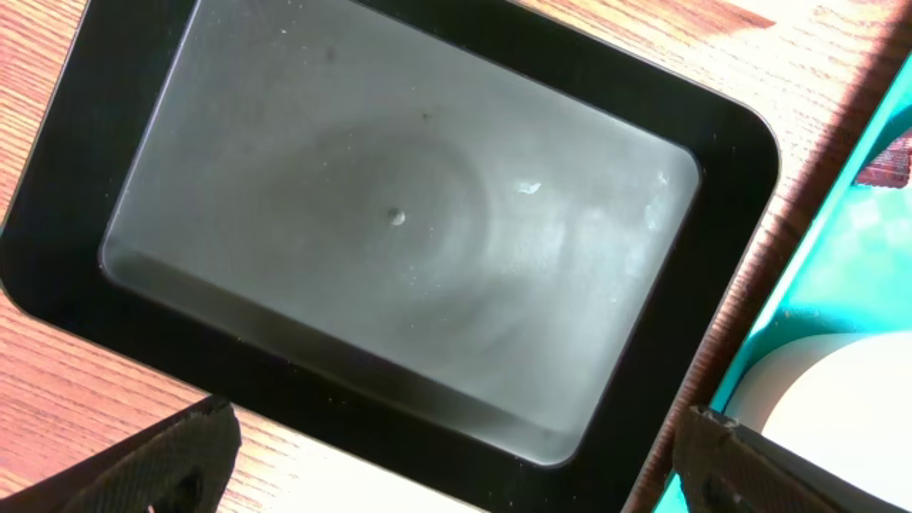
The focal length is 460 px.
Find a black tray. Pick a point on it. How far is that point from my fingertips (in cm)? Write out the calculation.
Where the fingertips would meet: at (452, 422), depth ≈ 9.5 cm
Black tray: at (356, 394), depth ≈ 22.5 cm
Forward = object depth − fingertip depth = 22.5 − 9.5 = 13.0 cm
Right of the fingertips ≈ -4.8 cm
Down from the fingertips ≈ 3.2 cm
Total distance = √(forward² + right² + down²) = √(13.0² + (-4.8)² + 3.2²) = 14.2 cm
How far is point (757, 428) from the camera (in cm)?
17.7
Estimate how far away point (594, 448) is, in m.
0.22
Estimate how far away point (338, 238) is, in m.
0.22
